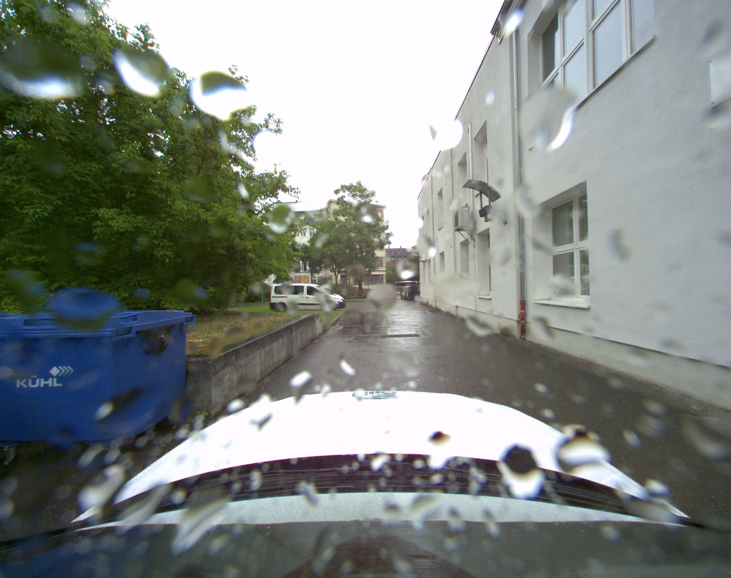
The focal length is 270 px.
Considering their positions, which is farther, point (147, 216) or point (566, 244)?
point (566, 244)

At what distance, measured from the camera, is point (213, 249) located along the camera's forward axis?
23.0 ft

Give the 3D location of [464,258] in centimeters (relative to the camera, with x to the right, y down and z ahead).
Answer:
(417, -125, 1210)

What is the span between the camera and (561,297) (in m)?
6.32

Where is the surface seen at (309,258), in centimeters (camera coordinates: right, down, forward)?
(-735, -342, 3283)

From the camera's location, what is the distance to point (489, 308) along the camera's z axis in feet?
29.7

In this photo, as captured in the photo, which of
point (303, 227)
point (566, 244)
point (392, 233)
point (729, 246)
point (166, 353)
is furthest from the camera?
point (392, 233)

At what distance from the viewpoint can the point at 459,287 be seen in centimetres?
1222

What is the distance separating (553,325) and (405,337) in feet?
12.6

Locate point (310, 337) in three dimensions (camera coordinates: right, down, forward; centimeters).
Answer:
(-174, 143, 789)

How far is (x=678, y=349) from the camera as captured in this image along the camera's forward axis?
3.51 metres

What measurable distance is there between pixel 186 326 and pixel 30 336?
1.11m

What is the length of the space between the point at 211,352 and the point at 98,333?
143 cm

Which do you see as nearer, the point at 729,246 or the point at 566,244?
the point at 729,246

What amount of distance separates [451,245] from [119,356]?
12525mm

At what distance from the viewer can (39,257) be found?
5.06 m

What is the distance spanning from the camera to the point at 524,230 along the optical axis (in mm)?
7064

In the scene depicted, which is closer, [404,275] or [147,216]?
[147,216]

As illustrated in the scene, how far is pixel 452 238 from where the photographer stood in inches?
508

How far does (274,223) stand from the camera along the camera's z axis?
9107 millimetres

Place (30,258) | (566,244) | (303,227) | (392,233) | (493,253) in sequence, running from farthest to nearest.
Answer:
(392,233) > (493,253) > (303,227) > (566,244) > (30,258)

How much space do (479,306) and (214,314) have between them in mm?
9228

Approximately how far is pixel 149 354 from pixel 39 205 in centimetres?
433
